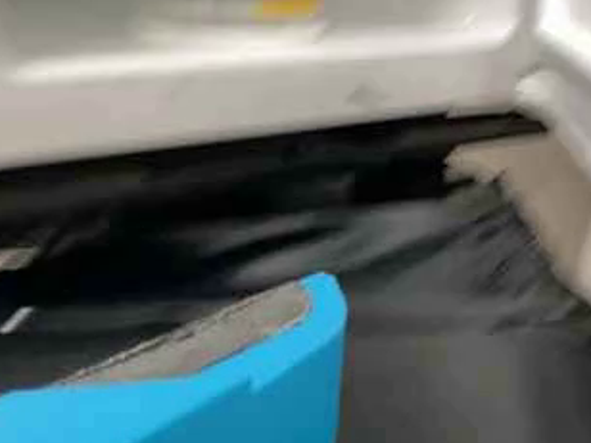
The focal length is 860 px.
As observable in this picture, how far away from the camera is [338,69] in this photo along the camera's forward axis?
0.38m

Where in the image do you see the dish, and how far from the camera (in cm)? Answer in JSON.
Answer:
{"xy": [225, 22], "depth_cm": 39.8}

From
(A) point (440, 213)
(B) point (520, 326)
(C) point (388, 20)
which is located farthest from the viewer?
(C) point (388, 20)

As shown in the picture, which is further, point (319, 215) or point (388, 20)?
point (388, 20)

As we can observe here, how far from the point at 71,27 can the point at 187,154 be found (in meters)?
0.10

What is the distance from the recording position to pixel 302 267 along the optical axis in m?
0.35

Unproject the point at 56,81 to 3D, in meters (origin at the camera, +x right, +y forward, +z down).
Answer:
(-0.086, 0.313, -0.051)

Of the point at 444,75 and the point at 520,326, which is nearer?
the point at 520,326

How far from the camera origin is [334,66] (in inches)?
14.90

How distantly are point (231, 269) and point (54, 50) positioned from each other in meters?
0.11

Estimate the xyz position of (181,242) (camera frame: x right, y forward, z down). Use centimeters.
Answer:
(-4.7, 35.7, 0.9)

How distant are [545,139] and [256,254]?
0.18 m

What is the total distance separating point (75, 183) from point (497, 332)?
173mm

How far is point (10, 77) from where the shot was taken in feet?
1.00

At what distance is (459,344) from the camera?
268 mm

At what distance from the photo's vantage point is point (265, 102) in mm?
362

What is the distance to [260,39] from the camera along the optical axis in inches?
15.14

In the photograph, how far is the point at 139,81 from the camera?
329 mm
